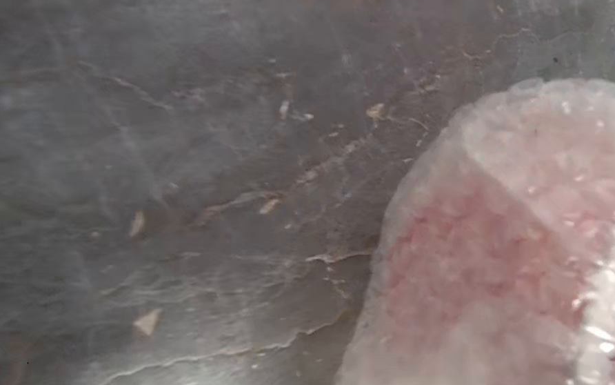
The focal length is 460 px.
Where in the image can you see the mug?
(459, 267)

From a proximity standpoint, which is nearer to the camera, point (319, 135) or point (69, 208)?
point (69, 208)

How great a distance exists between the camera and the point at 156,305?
0.14m

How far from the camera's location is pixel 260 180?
147mm

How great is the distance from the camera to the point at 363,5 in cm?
15.9

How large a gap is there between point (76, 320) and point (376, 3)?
0.398 feet

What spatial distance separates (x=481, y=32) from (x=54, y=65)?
0.448 feet

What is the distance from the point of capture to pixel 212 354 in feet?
0.47

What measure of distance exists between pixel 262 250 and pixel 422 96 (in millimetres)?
76

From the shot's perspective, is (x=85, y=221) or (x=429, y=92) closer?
(x=85, y=221)

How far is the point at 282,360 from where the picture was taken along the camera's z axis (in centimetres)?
14.9

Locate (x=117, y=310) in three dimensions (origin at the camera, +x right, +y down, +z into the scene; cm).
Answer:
(-4.5, 2.8, 13.4)

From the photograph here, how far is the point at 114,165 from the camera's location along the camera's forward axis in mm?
134

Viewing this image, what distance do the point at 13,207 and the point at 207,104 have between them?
4.8 cm

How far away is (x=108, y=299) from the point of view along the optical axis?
0.438ft

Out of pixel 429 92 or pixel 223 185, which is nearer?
pixel 223 185

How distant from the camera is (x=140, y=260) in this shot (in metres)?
0.14

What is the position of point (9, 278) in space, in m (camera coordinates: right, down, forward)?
(-0.063, 0.019, 0.127)
